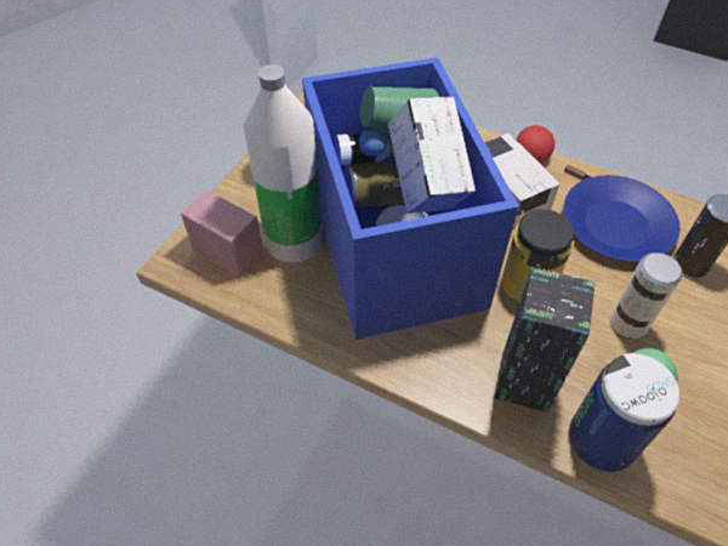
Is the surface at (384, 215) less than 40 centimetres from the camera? no
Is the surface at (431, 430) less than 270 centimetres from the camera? yes
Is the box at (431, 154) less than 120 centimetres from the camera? yes
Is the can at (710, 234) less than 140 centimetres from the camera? yes
